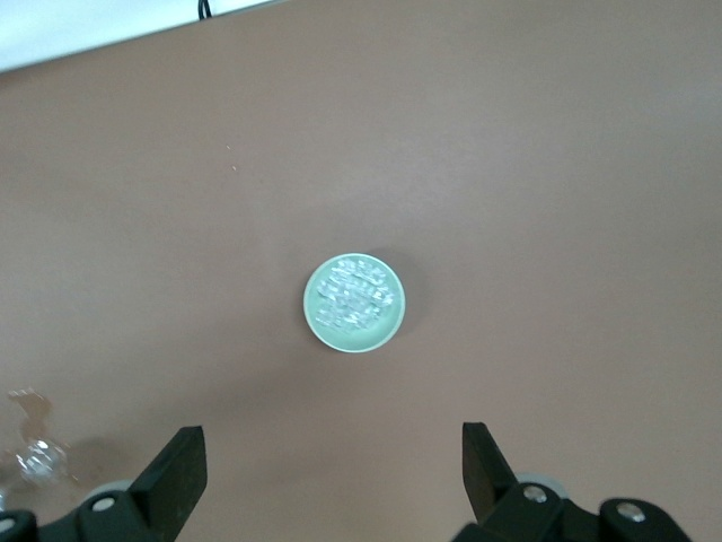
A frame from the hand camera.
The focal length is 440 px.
Relative to the camera, point (534,107) sits at a depth of 62.6 cm.
Measured in 3D, the distance from point (369,504) to point (172,136) is 61.9 cm.
The camera sees point (367,24) at a depth of 61.0 cm.
The distance from the camera to point (172,136) comes out to 61.5 cm.
From where the picture was taken, point (216,112) is about 61.4 cm away.
The distance from the camera to point (650,139) comes out to 63.4 cm.
